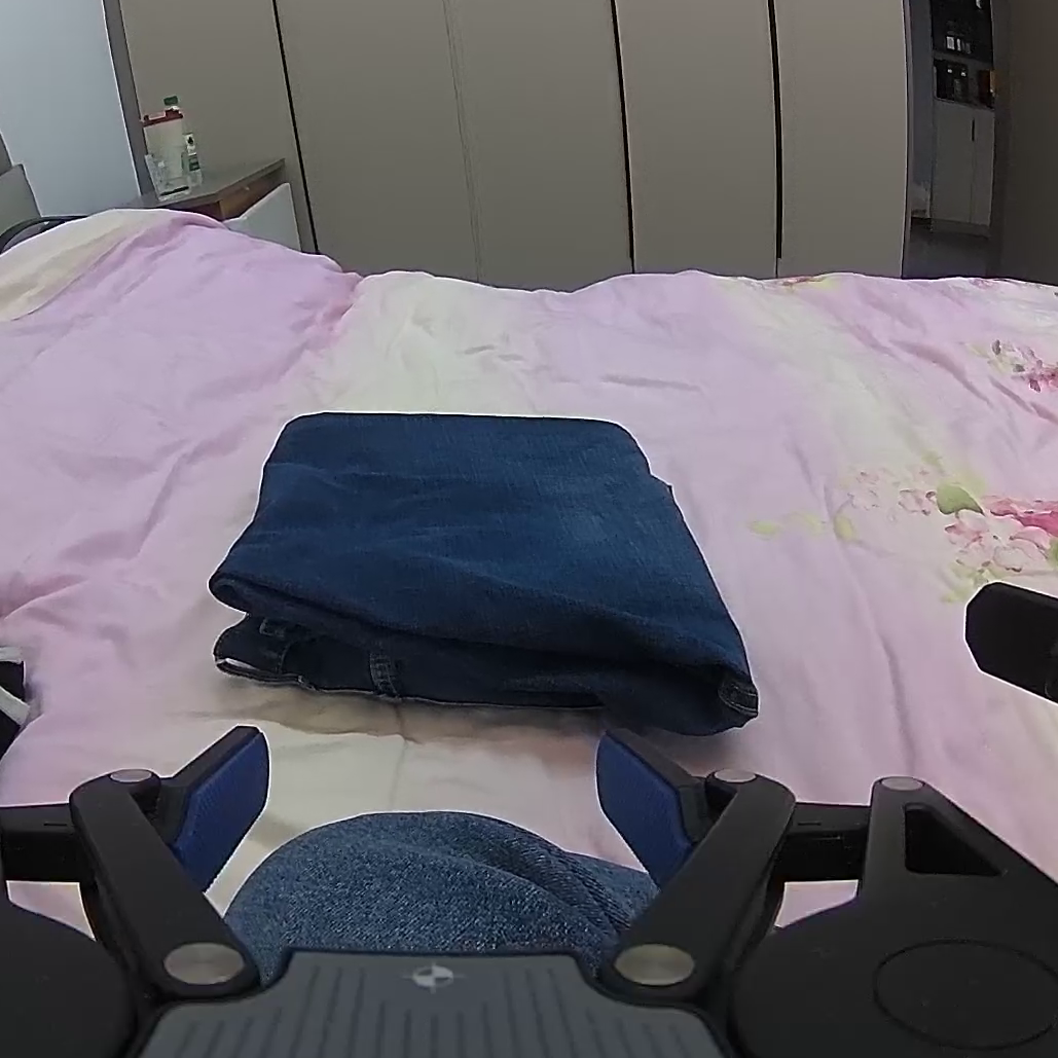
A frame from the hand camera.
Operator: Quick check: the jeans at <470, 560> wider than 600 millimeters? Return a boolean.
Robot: false
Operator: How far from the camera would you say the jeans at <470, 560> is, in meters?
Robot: around 0.410 meters
